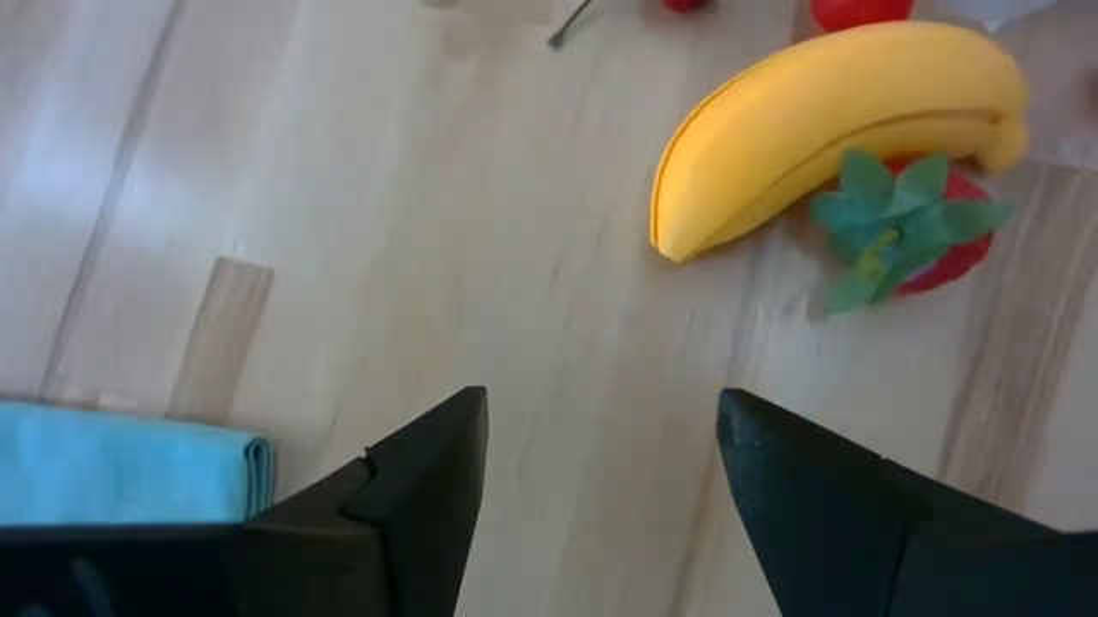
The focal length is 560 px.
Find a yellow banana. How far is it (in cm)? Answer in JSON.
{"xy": [898, 88], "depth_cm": 12.6}
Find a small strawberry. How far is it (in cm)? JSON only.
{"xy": [910, 220], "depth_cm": 12.4}
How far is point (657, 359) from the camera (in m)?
0.15
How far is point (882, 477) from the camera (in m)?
0.07
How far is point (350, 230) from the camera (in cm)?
17.3
